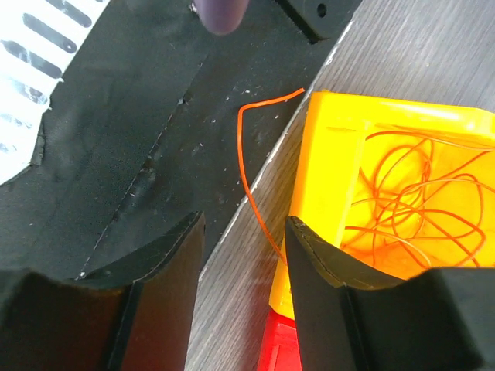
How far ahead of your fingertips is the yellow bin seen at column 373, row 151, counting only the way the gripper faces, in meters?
0.072
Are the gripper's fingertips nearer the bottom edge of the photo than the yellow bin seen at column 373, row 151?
yes
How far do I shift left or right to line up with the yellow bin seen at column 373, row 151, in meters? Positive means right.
0.090
